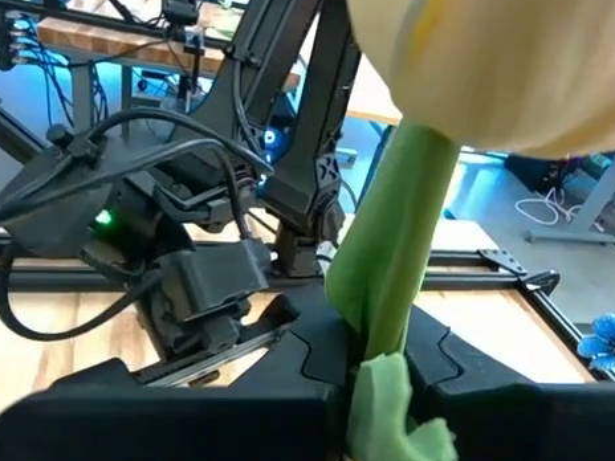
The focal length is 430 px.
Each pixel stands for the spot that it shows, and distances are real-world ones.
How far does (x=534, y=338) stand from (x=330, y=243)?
310 mm

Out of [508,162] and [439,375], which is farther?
[508,162]

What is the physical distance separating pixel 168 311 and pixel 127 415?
237 mm

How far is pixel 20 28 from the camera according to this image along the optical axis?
4.187 ft

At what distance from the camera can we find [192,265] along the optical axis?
0.781 feet

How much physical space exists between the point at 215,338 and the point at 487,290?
498 mm

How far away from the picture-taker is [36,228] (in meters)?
0.23

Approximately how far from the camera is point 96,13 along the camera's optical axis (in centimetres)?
135.1

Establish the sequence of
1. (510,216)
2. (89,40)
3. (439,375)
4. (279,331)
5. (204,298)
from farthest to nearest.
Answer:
(510,216)
(89,40)
(279,331)
(204,298)
(439,375)

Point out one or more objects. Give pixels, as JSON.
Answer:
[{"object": "cream tulip", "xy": [536, 57]}]

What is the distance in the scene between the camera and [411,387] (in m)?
0.07

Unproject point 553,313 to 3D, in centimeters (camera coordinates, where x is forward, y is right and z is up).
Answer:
(61.0, 35.8, -12.0)

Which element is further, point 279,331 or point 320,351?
point 279,331

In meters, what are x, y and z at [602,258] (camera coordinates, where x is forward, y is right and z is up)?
(2.642, 1.871, -0.181)

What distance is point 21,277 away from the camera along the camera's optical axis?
45.2 centimetres

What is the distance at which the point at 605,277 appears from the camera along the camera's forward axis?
2.46 meters

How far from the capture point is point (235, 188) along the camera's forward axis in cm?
30.0

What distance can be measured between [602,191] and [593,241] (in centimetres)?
42.3
